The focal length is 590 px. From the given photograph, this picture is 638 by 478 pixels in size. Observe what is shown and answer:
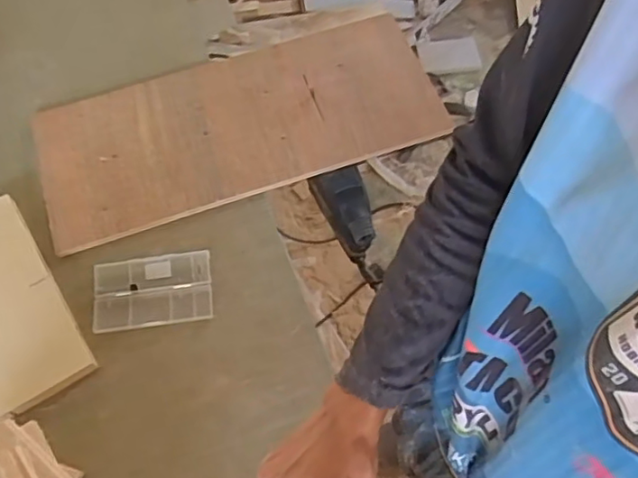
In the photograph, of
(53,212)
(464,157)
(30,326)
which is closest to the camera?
(464,157)

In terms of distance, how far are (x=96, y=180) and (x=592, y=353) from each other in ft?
1.951

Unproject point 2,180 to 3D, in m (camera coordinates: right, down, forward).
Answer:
(-0.393, -0.071, 0.739)

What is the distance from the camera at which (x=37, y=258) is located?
653 mm

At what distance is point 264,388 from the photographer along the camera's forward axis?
0.595 metres

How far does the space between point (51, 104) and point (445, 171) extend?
1.879ft

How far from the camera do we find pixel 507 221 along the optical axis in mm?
368

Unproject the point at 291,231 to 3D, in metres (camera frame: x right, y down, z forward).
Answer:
(-0.070, -0.018, 1.524)

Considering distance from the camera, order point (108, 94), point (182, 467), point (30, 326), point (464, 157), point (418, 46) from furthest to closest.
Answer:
point (418, 46), point (108, 94), point (30, 326), point (182, 467), point (464, 157)

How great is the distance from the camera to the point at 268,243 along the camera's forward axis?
674 mm

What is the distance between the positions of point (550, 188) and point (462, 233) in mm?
112

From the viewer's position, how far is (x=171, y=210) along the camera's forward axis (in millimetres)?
689

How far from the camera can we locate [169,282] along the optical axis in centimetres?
65.0

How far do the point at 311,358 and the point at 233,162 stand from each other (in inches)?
10.33

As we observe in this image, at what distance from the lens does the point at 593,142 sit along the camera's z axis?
30.4 centimetres

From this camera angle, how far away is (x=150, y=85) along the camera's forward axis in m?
0.768

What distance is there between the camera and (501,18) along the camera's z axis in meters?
1.843

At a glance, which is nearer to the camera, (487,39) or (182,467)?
(182,467)

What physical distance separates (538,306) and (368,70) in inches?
19.15

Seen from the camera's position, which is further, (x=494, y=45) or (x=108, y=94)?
(x=494, y=45)

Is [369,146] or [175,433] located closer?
[175,433]

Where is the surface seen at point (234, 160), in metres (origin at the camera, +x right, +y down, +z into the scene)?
(-0.103, -0.094, 0.721)

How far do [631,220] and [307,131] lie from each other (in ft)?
1.649
